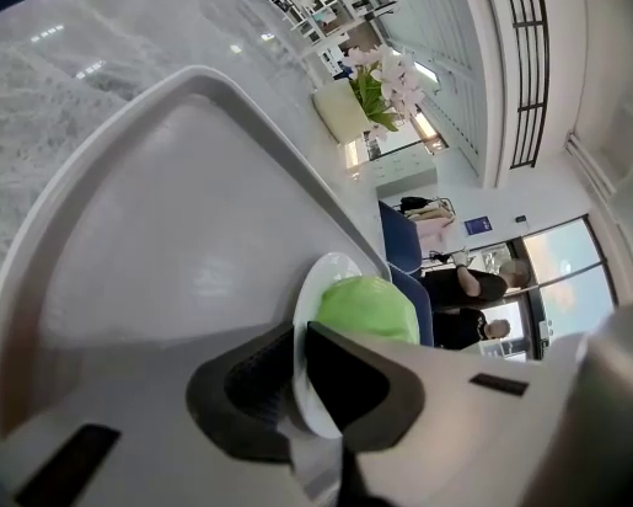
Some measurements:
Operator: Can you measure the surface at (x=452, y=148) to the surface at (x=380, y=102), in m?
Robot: 4.299 m
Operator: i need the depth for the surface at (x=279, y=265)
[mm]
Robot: 126 mm
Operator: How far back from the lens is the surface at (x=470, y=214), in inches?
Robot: 105.0 in
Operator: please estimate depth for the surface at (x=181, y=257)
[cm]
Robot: 7.2 cm
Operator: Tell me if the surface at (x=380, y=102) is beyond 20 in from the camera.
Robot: no
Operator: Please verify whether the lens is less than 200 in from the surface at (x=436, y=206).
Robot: yes
